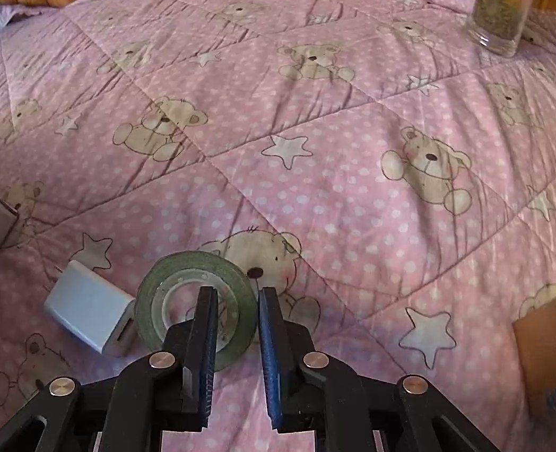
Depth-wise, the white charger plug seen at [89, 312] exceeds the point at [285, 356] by 4.1 cm.
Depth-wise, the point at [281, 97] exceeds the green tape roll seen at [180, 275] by 9.1 cm.
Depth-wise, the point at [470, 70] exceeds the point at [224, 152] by 4.5 cm.
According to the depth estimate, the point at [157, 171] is 18.5 cm from the camera.
